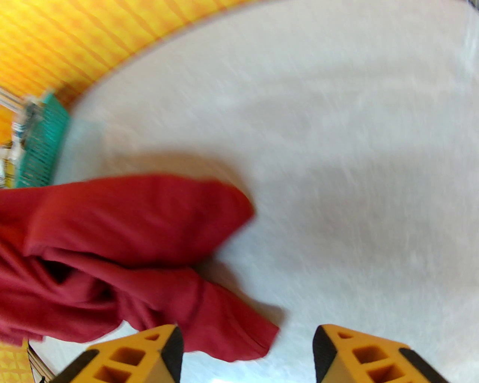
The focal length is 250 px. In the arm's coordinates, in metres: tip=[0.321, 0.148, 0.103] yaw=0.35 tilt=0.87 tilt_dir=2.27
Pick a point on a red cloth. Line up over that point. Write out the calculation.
Red cloth: at (94, 254)
Where the gripper would land: (296, 306)
Gap right in the image ≈ -0.123 m
Gap up in the image ≈ 0.034 m
Image right, in the arm's axes = (cos(yaw), sin(yaw)) = (cos(0.35), sin(0.35)) = (0.939, 0.343)
Image up, in the arm's axes = (-sin(yaw), cos(yaw)) = (-0.343, 0.939)
Move = gap right × image right + gap up × image up = -0.123 × (0.939, 0.343) + 0.034 × (-0.343, 0.939) = (-0.127, -0.010) m
Target = tip + move = (0.321, 0.148) + (-0.127, -0.010) = (0.194, 0.138) m
Distance to move = √((-0.127)² + (-0.010)²) = 0.127 m
Lined up already (within 0.02 m)? 0.127 ≥ 0.02, so no
